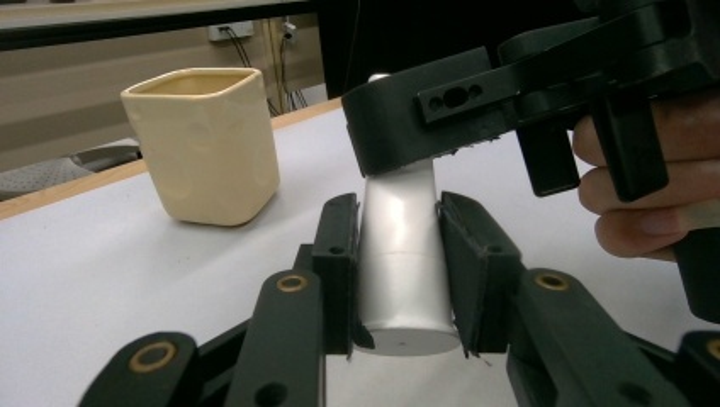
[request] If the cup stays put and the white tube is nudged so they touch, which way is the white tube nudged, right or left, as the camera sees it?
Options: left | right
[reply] left
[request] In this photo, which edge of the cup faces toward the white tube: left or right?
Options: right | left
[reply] right
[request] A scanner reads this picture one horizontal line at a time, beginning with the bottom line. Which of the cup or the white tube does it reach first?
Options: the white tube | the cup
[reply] the white tube
